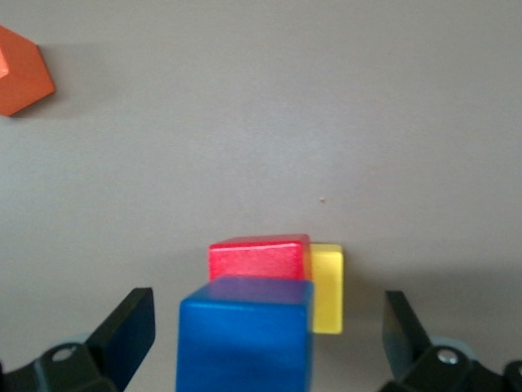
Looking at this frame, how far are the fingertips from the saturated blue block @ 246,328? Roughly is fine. 1 inch
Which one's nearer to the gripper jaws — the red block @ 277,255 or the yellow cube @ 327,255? The red block
